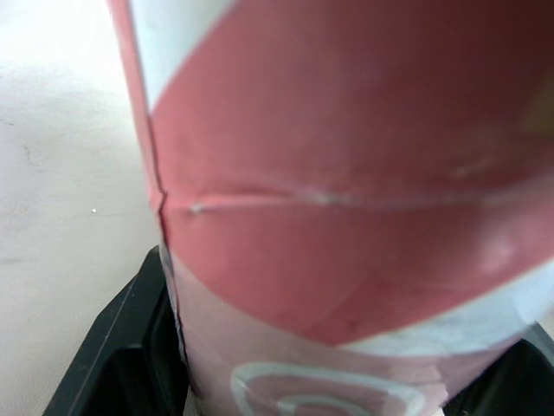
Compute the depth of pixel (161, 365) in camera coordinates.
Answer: Around 6.2 centimetres.
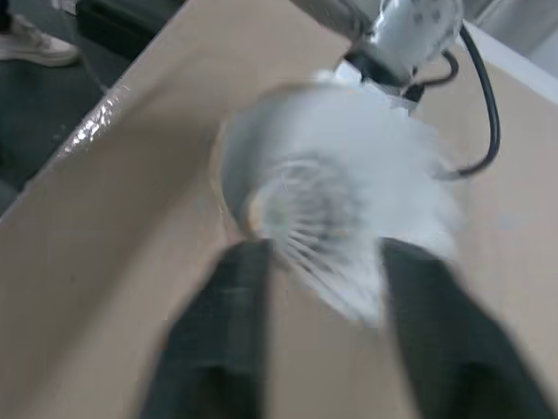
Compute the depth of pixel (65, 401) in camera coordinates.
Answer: Around 19.5 centimetres.
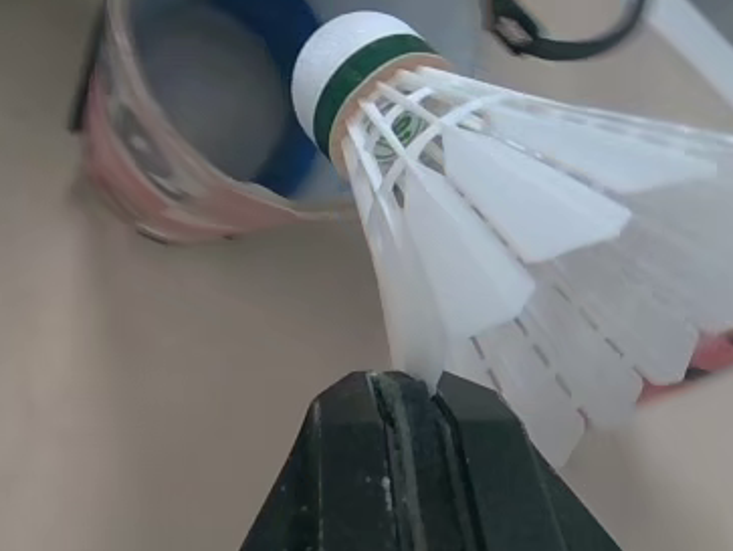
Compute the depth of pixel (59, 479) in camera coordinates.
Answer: Around 21.3 centimetres.
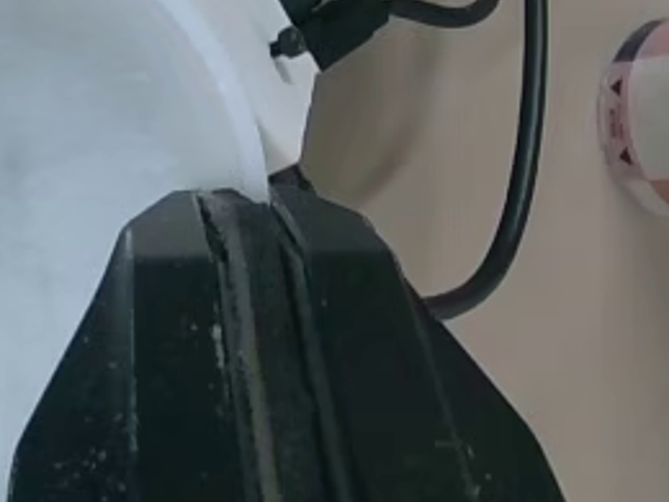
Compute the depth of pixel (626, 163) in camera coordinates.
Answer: Around 36.0 centimetres.
